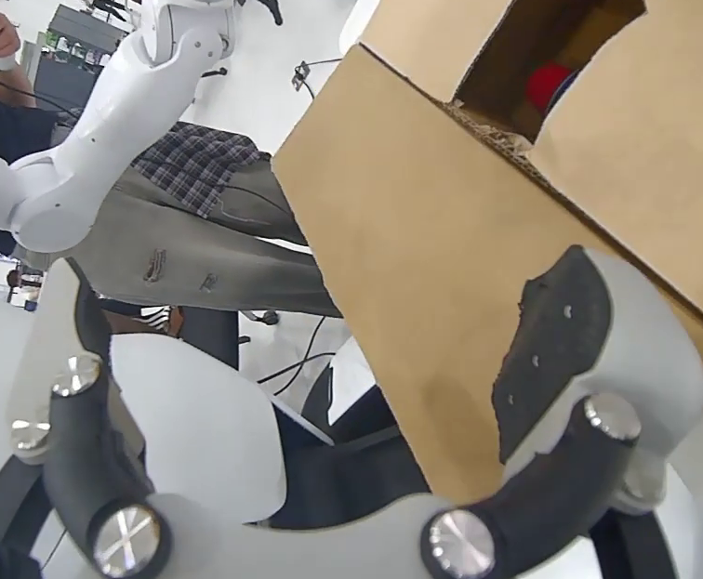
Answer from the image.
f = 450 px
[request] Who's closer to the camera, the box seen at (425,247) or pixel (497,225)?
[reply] pixel (497,225)
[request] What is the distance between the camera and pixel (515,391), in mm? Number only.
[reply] 93
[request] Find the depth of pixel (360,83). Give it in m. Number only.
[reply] 0.306
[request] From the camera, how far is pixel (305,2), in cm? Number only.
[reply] 204.7
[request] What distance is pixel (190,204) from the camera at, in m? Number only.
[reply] 0.844
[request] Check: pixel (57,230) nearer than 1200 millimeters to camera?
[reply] Yes.
